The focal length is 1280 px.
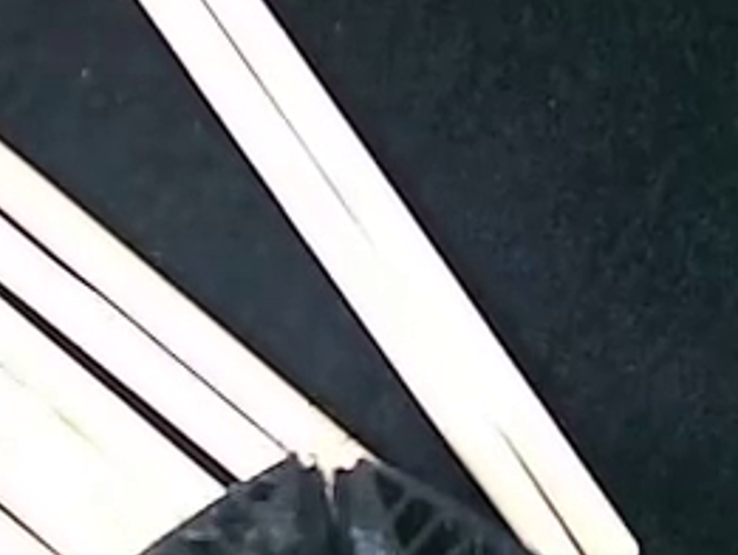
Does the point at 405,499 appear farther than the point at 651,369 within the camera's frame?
No

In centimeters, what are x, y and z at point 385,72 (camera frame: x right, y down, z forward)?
(0.2, -2.4, 15.2)

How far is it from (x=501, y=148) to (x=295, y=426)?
0.133ft

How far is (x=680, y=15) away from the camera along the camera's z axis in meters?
0.154

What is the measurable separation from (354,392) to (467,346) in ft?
0.047

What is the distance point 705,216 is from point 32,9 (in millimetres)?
82

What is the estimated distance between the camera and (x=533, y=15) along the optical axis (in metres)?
0.153

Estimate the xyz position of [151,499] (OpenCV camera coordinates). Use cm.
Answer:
(-2.5, 2.5, 14.6)

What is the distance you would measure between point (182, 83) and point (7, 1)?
2.2cm

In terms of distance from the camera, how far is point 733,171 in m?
0.153

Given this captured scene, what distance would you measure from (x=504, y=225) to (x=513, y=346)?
0.014 m

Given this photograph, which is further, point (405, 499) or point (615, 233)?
point (615, 233)

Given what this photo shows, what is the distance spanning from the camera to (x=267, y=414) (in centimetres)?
14.7

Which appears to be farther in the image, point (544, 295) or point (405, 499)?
point (544, 295)

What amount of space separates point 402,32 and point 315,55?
0.035 feet

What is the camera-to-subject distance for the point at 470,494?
148 mm

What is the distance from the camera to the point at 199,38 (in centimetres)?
15.1

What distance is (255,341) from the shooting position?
149 mm

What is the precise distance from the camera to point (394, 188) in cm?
15.1

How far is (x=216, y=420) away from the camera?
5.78 inches

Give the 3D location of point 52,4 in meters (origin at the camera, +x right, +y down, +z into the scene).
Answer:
(-0.036, -0.031, 0.152)
